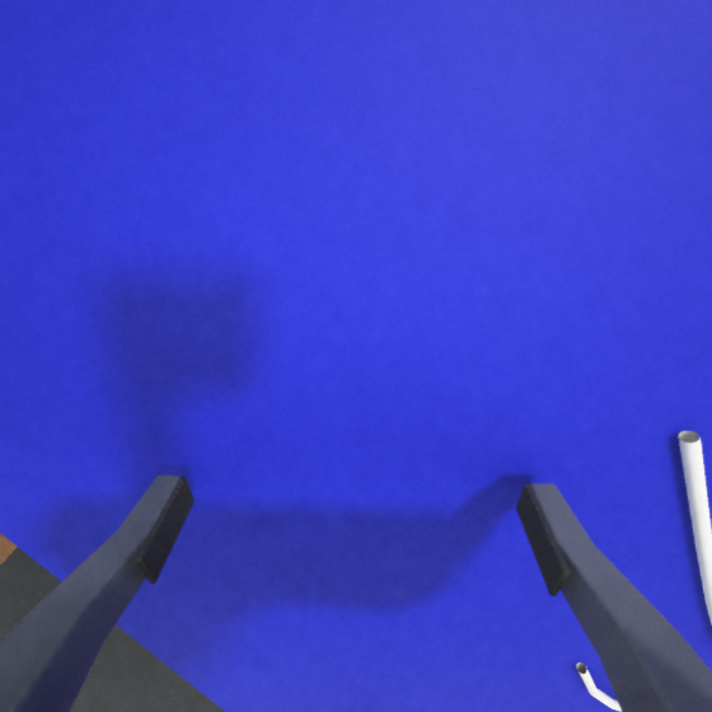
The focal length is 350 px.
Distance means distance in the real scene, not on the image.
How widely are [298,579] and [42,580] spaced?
8.571ft

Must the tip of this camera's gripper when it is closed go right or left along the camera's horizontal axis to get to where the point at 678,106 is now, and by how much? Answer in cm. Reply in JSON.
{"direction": "right", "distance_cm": 6.2}

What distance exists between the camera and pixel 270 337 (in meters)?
0.10

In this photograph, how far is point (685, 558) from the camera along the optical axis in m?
0.14

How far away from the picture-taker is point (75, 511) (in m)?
0.14

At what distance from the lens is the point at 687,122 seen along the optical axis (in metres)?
0.07

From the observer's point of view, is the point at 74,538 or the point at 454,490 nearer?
the point at 454,490

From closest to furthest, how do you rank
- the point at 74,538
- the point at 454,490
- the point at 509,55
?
the point at 509,55 → the point at 454,490 → the point at 74,538

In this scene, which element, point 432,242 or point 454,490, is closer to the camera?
point 432,242

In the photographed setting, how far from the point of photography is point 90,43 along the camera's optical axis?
6.7 centimetres

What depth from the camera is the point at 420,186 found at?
77 mm

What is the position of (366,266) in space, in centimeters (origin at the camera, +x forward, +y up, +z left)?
(8.6, 2.2, -0.3)

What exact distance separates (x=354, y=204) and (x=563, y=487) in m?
0.11

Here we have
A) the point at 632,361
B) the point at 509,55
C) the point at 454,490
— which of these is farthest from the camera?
the point at 454,490

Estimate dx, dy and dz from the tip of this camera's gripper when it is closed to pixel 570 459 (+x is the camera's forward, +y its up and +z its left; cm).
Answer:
(-0.1, 1.1, -7.0)

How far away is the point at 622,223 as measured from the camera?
0.257ft

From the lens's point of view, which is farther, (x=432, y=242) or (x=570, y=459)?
(x=570, y=459)

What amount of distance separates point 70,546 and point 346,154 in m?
0.19

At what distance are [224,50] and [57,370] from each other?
9.8 centimetres

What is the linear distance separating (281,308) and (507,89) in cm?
6.7

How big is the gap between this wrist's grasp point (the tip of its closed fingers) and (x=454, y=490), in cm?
3.7

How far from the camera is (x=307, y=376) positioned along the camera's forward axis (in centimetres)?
10.3

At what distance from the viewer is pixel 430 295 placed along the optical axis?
89mm

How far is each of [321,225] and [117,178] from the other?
0.05 m

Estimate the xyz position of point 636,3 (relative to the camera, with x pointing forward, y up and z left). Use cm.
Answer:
(6.1, 6.0, -4.8)

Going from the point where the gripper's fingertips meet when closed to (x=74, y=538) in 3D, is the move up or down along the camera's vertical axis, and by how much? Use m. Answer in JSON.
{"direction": "down", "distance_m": 0.033}

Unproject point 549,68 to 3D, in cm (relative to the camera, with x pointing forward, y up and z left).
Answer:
(6.6, 5.3, -3.6)
